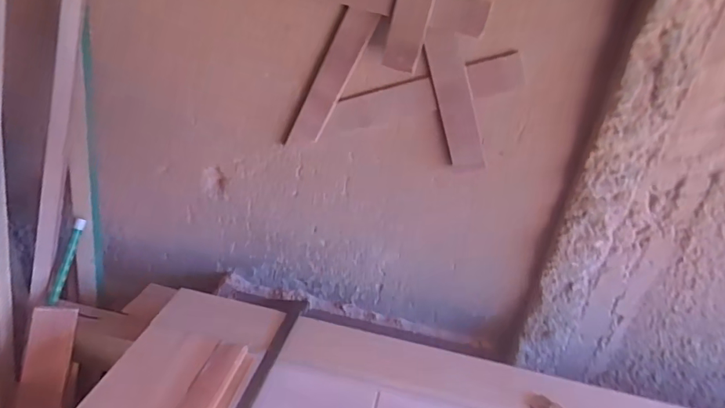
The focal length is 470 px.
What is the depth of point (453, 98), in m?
0.871
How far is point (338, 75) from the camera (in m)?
0.909
